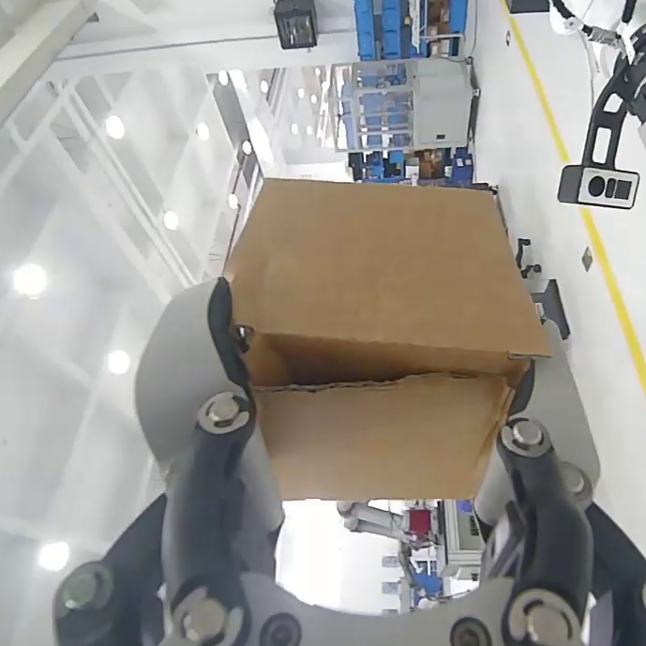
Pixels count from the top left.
Query: wondering how long the box near 386,309 is
(in centimetres) Reply in plain English.
Result: Along its longest axis, the box near 386,309 measures 10.3cm.
Query: Tell me how wide the box near 386,309 is. (in centimetres) Reply in plain English.
Result: To grasp the box near 386,309, the gripper must open about 7.1cm.
